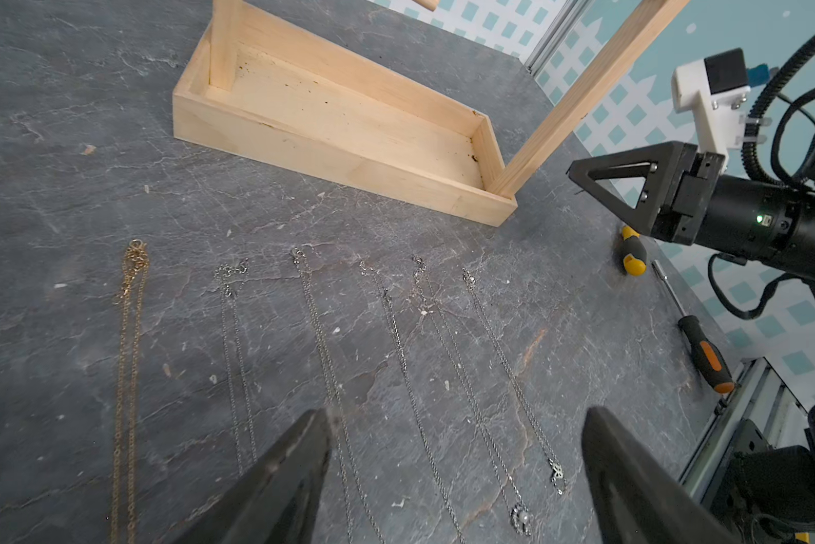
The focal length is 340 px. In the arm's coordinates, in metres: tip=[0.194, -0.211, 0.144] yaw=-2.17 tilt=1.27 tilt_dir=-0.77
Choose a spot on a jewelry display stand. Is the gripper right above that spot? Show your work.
Jewelry display stand: at (282, 99)
Going straight down, the gripper lands at: (323, 505)
Gap right in the image ~ -0.115 m
Gap up in the image ~ 0.285 m
Image right, in the arm's axes = (cos(yaw), sin(yaw)) = (cos(-2.17), sin(-2.17)) = (-0.564, -0.826)
Image up, in the arm's axes = (-sin(yaw), cos(yaw)) = (0.826, -0.564)
Move = gap right * image right + gap up * image up = -0.115 * (-0.564, -0.826) + 0.285 * (0.826, -0.564) = (0.300, -0.066) m
Target = tip + move = (0.194, -0.211) + (0.300, -0.066) = (0.494, -0.277) m
Distance to move = sqrt(0.300**2 + (-0.066)**2) = 0.307 m
Lined up (within 0.02 m)? 0.307 >= 0.02, so no
